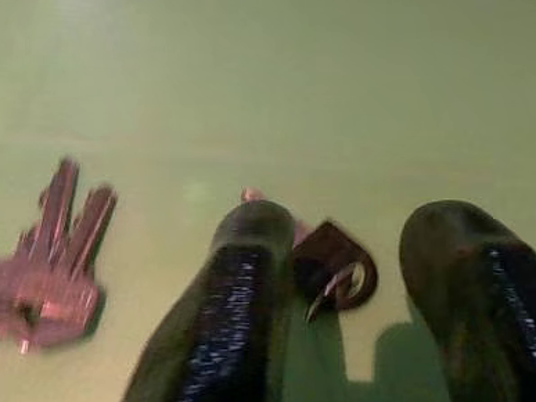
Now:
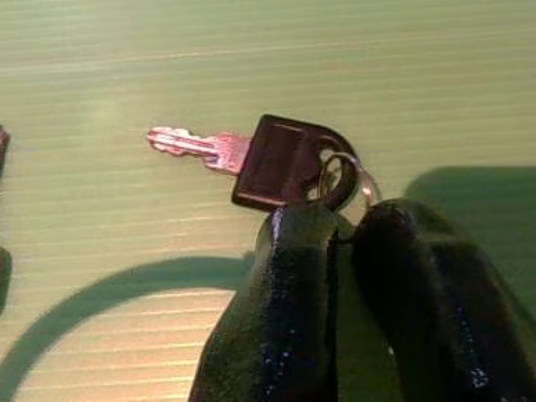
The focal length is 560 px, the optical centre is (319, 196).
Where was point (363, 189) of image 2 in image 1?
moved
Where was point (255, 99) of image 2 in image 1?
[314, 200]
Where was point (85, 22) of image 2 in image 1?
[187, 121]
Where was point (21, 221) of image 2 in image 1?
[119, 265]
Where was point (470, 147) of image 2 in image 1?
hidden
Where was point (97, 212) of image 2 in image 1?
[180, 268]
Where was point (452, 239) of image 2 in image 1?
on the gripper
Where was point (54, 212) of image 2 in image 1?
[146, 263]
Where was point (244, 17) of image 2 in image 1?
[311, 136]
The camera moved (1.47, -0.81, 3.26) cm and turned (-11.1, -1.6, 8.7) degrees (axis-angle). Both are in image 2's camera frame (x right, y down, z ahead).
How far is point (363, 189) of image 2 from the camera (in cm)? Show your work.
Same point in image 1: it moved, so can't triangulate
Estimated depth ~ 11.3 cm
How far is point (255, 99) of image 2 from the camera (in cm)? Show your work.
Same point in image 1: (314, 200)
Lens distortion: small
Corrected for the turn = (314, 200) rotated by (11.1, 1.6, -8.7) degrees = (322, 90)
Shift in x = 322 - 255 = 67 px
Pixels from centre = 322 - 319 = 3 px
Depth = (focal length * move right - pixels from centre * move ahead) / shift = (560 * 1.47 - 3 * 3.26) / 67 = (823.2 - 9.78) / 67 = 813.42 / 67 = 12.1 cm
